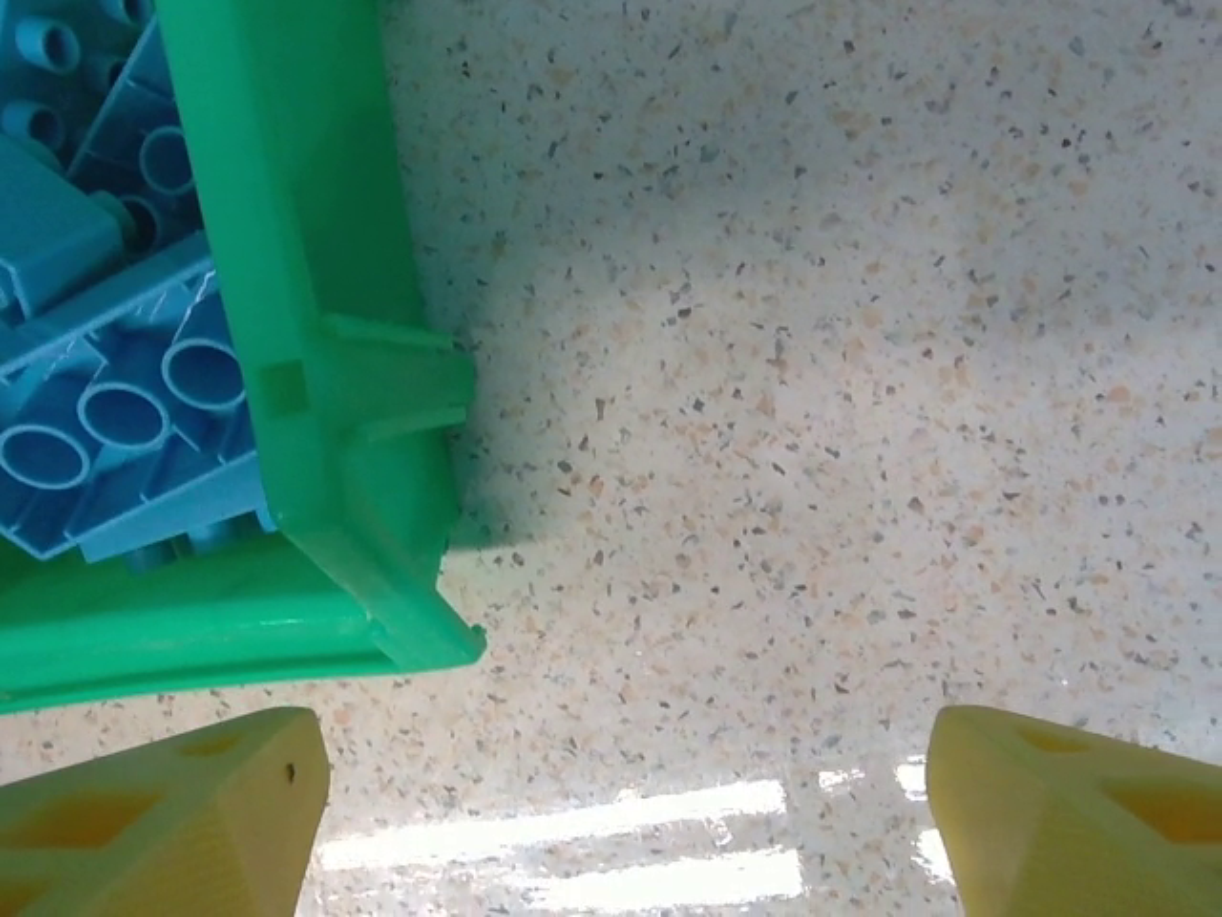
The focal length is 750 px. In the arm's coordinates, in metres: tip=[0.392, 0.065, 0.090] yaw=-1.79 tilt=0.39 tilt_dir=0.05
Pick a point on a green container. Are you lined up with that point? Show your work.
Green container: at (354, 390)
Going straight down, the gripper lands at: (662, 589)
Offset right in the picture ≈ -0.038 m
Offset up in the picture ≈ 0.045 m
Picture right, in the arm's axes = (cos(yaw), sin(yaw)) = (cos(-1.79), sin(-1.79)) = (-0.217, -0.976)
Picture up, in the arm's axes = (-sin(yaw), cos(yaw)) = (0.976, -0.217)
Move = offset right · picture right + offset up · picture up = -0.038 · (-0.217, -0.976) + 0.045 · (0.976, -0.217) = (0.052, 0.027) m
Target = tip + move = (0.392, 0.065) + (0.052, 0.027) = (0.444, 0.092) m
Distance to move = √(0.052² + 0.027²) = 0.059 m
Lined up (within 0.02 m)? 0.059 ≥ 0.02, so no
